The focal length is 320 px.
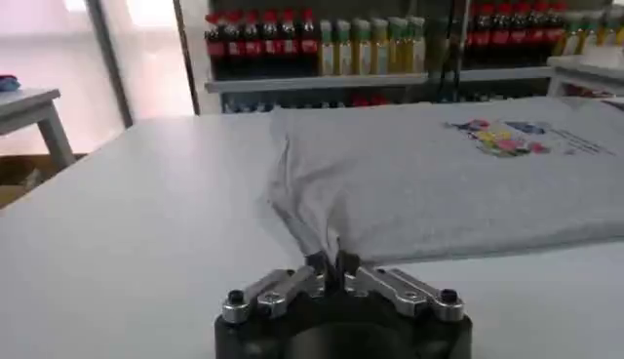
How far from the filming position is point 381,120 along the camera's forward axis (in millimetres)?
521

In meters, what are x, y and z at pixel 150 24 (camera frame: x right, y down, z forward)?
(-0.871, -0.851, 1.712)

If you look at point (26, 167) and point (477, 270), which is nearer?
point (477, 270)

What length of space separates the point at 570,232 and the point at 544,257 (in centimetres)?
4.0

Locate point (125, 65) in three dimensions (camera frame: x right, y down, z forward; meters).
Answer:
(-1.057, -0.662, 1.797)

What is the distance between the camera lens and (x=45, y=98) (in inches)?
34.48

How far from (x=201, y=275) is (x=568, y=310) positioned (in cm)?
22.6

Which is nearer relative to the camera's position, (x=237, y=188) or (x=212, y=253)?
(x=212, y=253)

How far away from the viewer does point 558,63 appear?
3.596ft

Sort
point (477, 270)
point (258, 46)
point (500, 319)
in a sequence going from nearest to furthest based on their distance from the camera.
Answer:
point (500, 319) → point (477, 270) → point (258, 46)

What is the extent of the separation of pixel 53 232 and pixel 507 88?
1755 mm

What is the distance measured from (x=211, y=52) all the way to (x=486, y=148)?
112.2 cm

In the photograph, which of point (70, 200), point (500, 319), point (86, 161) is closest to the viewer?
point (500, 319)

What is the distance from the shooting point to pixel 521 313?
18.2 centimetres

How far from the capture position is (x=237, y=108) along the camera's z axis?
146.1 cm

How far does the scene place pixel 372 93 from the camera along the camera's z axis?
4.836 ft

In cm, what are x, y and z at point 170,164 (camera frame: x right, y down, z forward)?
(-17.5, -2.3, 39.3)

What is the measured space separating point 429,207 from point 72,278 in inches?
11.01

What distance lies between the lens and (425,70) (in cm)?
129.4

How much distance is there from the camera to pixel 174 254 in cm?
24.0

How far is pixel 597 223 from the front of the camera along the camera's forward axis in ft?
0.818

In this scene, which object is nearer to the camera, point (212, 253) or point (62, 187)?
point (212, 253)

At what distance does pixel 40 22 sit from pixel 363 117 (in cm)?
205.4
